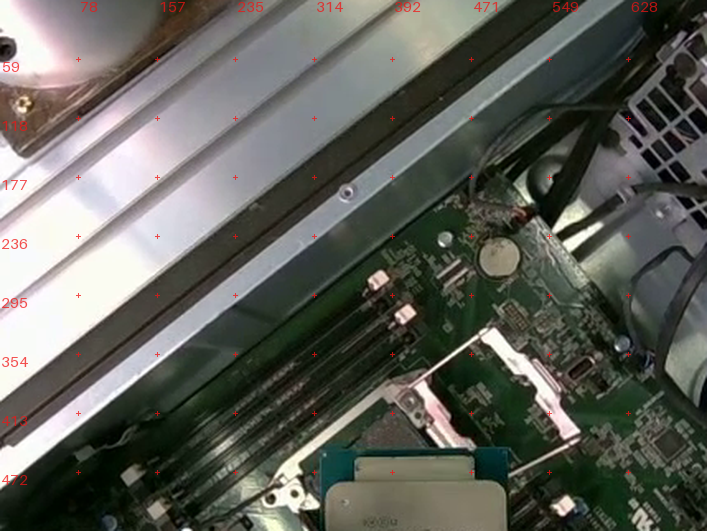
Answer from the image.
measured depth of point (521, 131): 314 millimetres
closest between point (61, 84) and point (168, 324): Point (168, 324)
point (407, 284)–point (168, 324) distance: 167 millimetres
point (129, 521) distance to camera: 313 millimetres
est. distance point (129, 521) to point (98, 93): 217 millimetres
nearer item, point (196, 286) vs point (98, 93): Point (196, 286)
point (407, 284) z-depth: 324 millimetres
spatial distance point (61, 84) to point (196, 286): 220 millimetres
